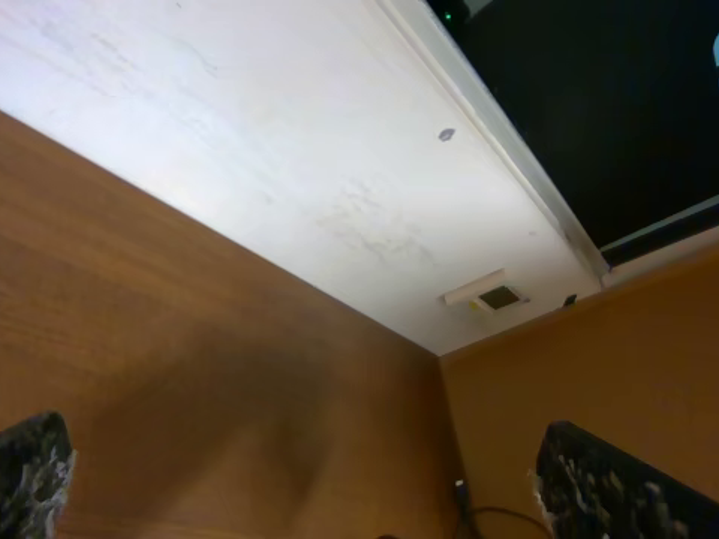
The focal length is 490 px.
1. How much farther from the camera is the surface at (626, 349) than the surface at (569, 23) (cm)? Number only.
36.3
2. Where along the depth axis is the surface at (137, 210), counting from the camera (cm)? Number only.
58.5
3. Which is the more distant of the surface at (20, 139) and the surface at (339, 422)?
surface at (339, 422)
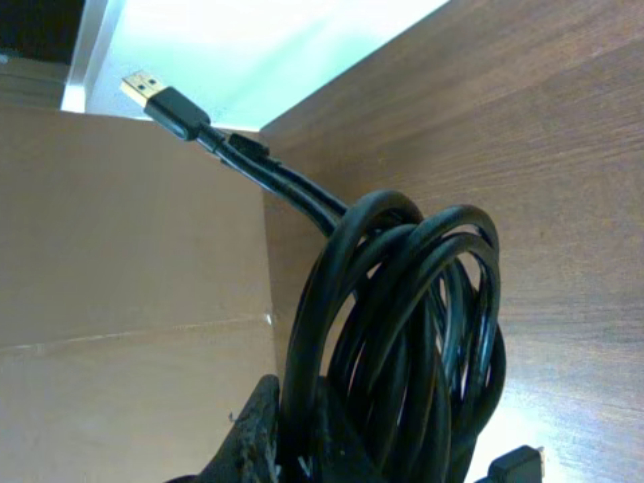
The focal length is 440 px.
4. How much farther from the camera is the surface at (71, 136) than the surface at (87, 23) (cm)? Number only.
19.9
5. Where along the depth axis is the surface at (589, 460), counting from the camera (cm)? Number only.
45.0
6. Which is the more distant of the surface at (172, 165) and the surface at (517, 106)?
surface at (172, 165)
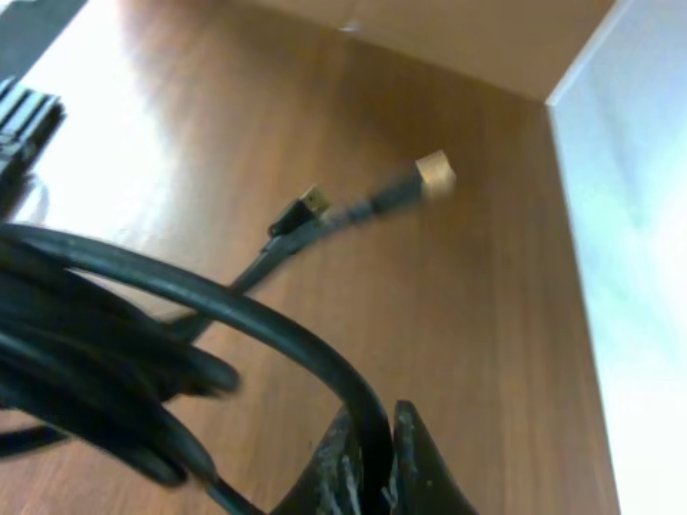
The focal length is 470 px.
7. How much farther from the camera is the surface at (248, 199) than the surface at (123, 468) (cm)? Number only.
18.4
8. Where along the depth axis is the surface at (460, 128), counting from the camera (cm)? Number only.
79.2
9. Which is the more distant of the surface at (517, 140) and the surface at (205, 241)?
surface at (517, 140)
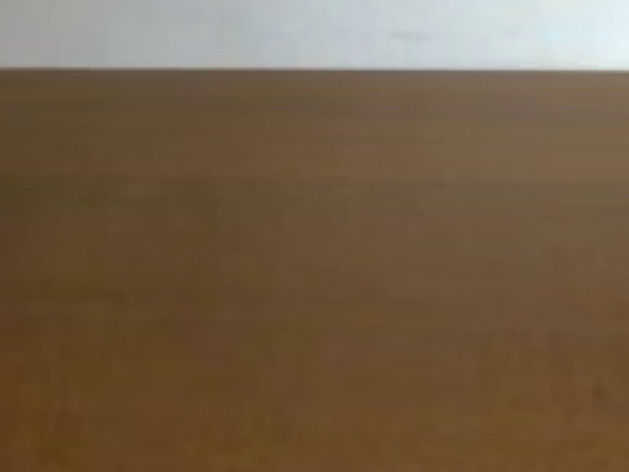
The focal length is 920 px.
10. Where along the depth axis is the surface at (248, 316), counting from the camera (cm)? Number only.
40.6
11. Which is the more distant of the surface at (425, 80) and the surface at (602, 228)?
surface at (425, 80)
